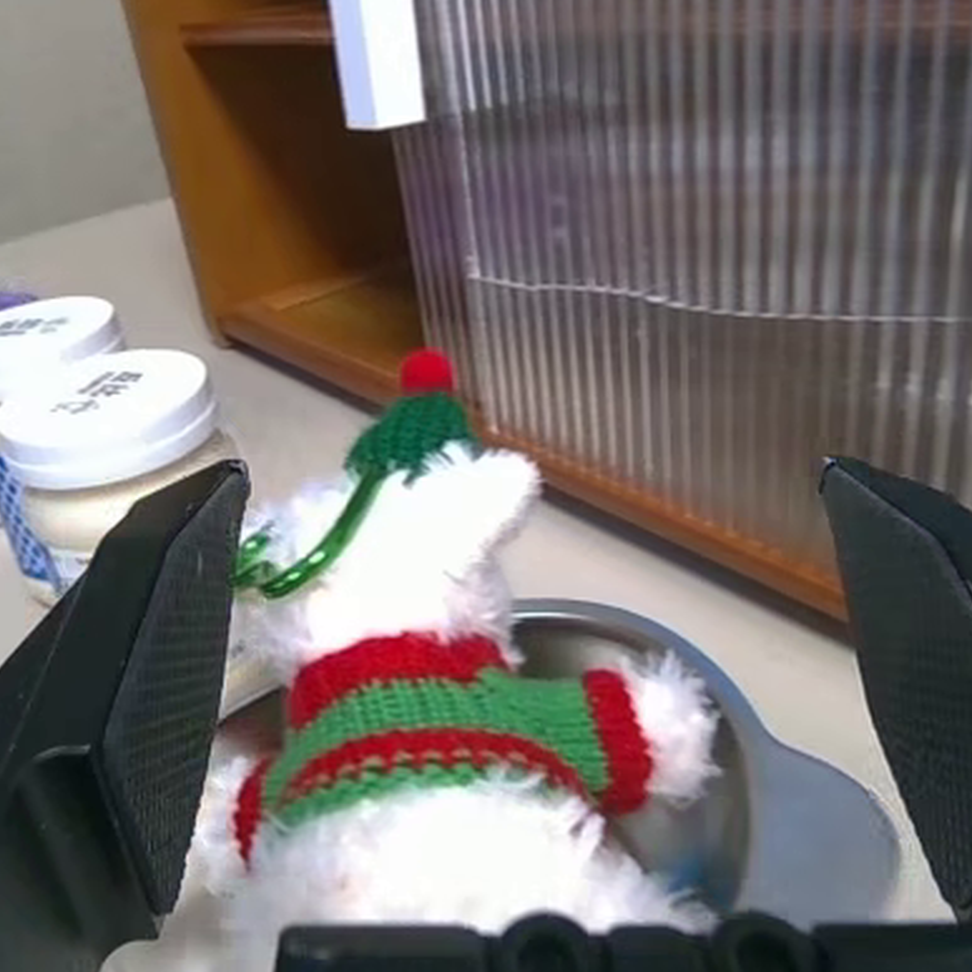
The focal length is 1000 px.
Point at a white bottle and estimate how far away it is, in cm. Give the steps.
Position in the image: (119, 425)
Opposite edges: (26, 498), (215, 404)
Size in pixels = √((215 − 26)² + (498 − 404)²) = 211 px
True size ≈ 5.6 cm
Distance from the camera = focal length × true size / size in pixels = 1000 × 5.6 / 211 = 26.5 cm
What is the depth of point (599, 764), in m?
0.194
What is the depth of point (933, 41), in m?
0.206
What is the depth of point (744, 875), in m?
0.187
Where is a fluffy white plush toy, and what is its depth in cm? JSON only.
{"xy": [443, 787], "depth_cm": 17.1}
